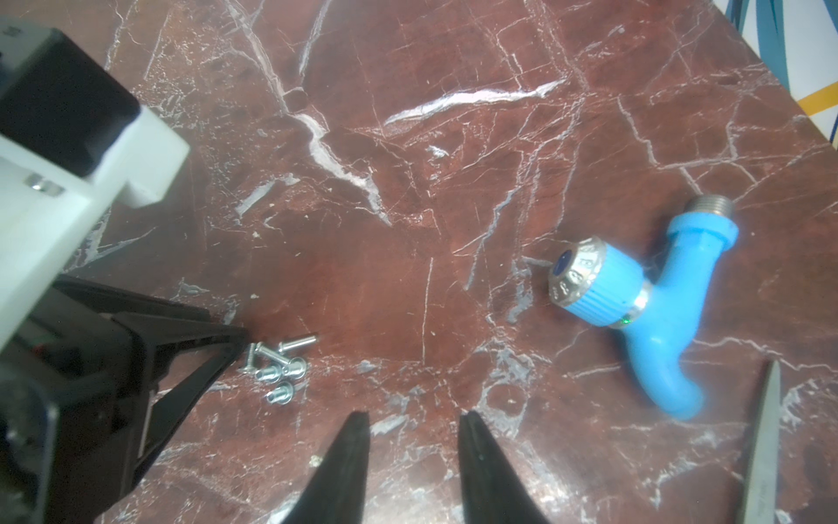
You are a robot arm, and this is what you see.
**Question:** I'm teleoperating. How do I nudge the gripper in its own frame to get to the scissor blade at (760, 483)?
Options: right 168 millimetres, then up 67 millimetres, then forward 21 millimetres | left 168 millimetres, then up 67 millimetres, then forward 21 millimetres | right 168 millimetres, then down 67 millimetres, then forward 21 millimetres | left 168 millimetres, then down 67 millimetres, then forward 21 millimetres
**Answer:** right 168 millimetres, then down 67 millimetres, then forward 21 millimetres

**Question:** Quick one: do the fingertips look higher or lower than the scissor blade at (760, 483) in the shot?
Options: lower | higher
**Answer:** higher

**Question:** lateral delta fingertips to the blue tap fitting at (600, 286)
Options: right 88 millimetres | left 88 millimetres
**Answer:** right 88 millimetres

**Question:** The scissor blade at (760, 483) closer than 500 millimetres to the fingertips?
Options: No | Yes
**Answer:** Yes

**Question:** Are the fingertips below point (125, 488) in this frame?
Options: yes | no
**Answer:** no

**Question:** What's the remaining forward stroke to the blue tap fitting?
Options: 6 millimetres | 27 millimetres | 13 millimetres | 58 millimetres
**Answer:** 58 millimetres

